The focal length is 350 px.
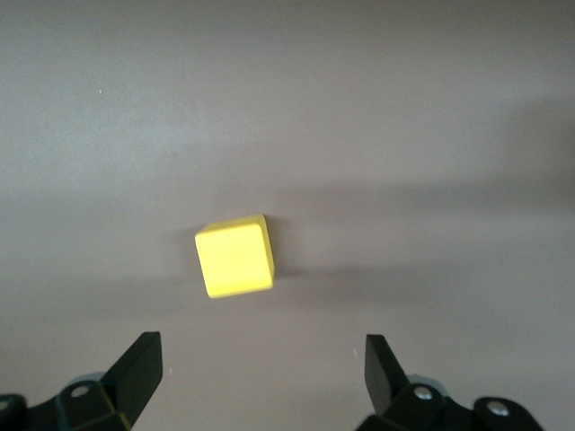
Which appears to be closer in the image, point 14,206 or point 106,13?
point 106,13

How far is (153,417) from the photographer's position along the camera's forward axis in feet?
1.093

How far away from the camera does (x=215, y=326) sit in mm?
318

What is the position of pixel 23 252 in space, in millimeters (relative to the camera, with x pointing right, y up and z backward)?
(-235, -32, -304)

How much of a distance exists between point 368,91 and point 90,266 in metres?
0.285

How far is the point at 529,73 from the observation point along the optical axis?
0.285 metres

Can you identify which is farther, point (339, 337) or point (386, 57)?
point (339, 337)

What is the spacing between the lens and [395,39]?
0.916 ft

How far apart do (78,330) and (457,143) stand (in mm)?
377

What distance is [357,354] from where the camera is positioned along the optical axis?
32.5cm

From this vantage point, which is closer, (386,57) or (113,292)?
(386,57)

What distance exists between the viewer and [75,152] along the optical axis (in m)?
0.290

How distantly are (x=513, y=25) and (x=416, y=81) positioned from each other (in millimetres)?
88

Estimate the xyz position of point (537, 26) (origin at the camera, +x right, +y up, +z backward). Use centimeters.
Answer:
(20.1, 15.4, -27.9)

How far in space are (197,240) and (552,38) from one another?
1.070 feet

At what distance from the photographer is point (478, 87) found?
0.939 feet

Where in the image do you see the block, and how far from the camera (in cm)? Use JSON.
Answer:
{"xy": [234, 257], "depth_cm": 25.4}

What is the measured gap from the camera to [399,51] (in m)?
0.281
